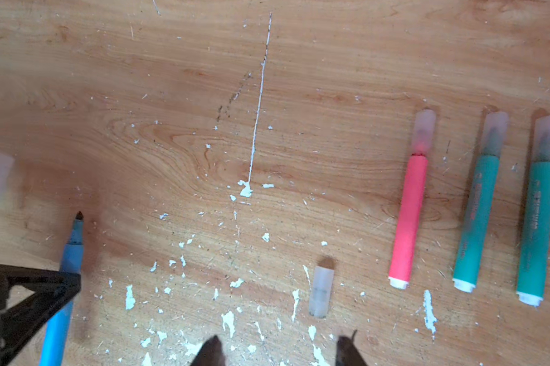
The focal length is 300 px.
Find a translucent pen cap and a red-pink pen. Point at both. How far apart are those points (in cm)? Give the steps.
Translucent pen cap: pixel (548, 125), depth ≈ 23.8 cm
Red-pink pen: pixel (425, 119), depth ≈ 26.0 cm
Difference across the image ≈ 8.7 cm
Depth difference = 26.0 - 23.8 = 2.2 cm
Straight-line distance = √(difference across the image² + depth difference²) = √(8.7² + 2.2²) = 9.0 cm
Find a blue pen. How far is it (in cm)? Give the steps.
Location: (470, 248)
Opposite edges: (462, 290), (496, 112)
Span in pixels = √((496 - 462)² + (290 - 112)²) = 181 px
Real span ≈ 13.7 cm
Depth = focal length · real span / span in pixels = 300 · 13.7 / 181 = 22.7 cm
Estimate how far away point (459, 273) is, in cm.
22.6
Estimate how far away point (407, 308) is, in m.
0.24
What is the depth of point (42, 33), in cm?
37.1
